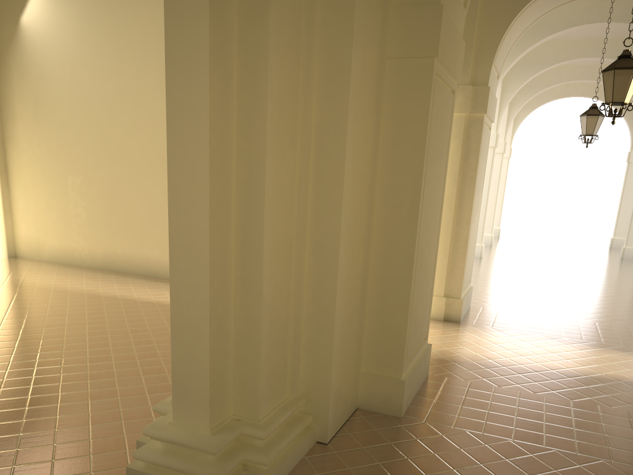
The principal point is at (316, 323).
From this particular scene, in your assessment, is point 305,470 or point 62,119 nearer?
point 305,470

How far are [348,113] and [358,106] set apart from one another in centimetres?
25

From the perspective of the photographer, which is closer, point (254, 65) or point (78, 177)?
point (254, 65)

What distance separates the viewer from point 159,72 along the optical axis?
11102 mm

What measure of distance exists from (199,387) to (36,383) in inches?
122

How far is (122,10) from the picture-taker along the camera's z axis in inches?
437

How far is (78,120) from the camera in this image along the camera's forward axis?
1215 centimetres

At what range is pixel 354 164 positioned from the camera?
4.71 metres

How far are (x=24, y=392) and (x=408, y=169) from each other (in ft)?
15.6

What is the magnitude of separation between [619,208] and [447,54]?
21337 millimetres

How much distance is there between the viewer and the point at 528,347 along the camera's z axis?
8.59 m

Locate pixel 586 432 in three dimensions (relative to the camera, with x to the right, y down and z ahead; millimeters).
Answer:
(2869, 1153, 5743)

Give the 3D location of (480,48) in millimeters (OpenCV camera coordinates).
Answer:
(2655, -4468, 8789)

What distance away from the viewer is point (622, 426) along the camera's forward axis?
5.94 m

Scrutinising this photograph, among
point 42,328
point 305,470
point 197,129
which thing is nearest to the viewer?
point 197,129

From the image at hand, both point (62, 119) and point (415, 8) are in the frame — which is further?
point (62, 119)

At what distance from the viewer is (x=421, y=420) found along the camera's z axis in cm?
581

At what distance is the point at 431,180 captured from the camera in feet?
18.6

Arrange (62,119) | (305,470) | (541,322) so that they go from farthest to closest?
(62,119), (541,322), (305,470)

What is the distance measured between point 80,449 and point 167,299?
19.0 feet

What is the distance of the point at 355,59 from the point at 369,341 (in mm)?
2775

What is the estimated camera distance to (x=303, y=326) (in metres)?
4.99

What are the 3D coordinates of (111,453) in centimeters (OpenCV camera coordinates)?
(-182, 115, 482)
